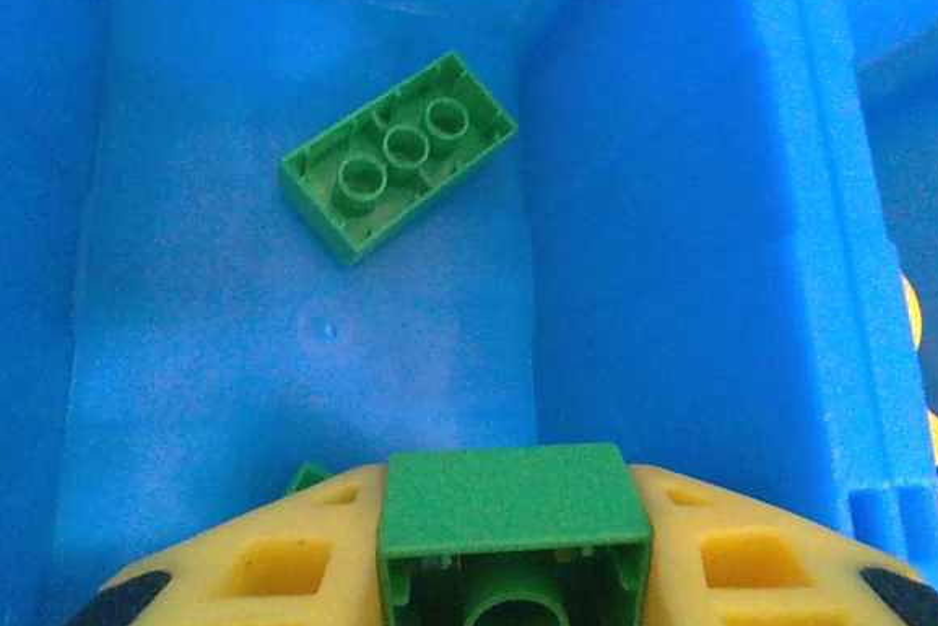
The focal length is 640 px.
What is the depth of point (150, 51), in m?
0.183
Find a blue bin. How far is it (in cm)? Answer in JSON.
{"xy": [664, 280], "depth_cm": 14.0}
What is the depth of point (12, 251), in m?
0.126
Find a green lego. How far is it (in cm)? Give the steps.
Location: (386, 160)
Edges: (307, 219), (481, 83)
Span in pixels = √((481 - 307)² + (219 - 83)²) = 221 px
True span ≈ 6.5 cm
Distance from the camera = focal length · true span / span in pixels = 640 · 6.5 / 221 = 18.8 cm
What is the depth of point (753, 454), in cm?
11.1
